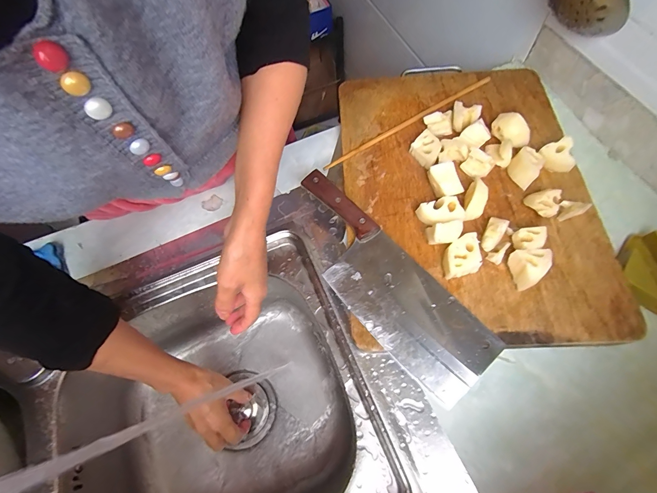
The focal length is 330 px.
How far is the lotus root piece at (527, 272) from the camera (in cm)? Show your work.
Endpoints: (507, 263), (552, 263)
Physical size ≈ 5.1 cm
Size in pixels = 552 − 507 = 45 px
Distance from the camera = focal length × physical size / size in pixels = 330 × 5.1 / 45 = 37.4 cm
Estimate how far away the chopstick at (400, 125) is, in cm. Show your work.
Endpoints: (324, 169), (490, 77)
Physical size ≈ 27.7 cm
Size in pixels = √((490 − 324)² + (169 − 77)²) = 190 px
Distance from the camera = focal length × physical size / size in pixels = 330 × 27.7 / 190 = 48.1 cm
